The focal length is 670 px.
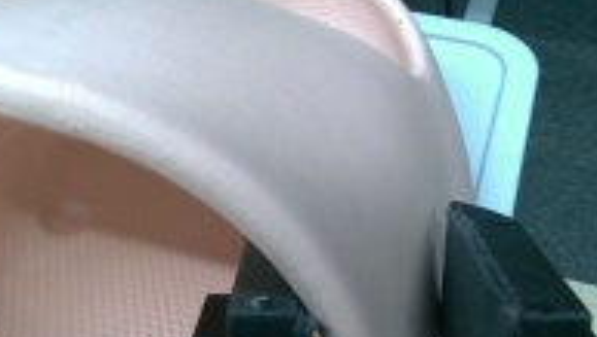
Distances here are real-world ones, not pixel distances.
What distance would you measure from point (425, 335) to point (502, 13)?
5.569ft

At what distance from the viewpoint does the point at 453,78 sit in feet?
0.652

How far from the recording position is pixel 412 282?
93 mm

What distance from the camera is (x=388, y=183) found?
9.5cm

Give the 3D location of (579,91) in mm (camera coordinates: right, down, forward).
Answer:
(616, -168, 1467)

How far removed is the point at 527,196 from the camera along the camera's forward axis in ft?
4.179

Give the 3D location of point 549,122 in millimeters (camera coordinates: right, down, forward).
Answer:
(527, -97, 1407)

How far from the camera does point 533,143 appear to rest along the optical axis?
1.364 meters

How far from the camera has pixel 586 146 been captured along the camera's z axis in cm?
135.3

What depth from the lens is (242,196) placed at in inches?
2.81

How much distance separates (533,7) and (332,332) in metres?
1.762

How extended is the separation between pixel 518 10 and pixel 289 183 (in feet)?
5.685

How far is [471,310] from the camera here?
0.273ft

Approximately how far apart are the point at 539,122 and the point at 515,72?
1.290m

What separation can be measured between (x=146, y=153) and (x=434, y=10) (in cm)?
170.0

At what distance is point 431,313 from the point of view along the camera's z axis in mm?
98

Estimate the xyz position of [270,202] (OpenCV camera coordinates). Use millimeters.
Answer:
(-3, 4, 72)
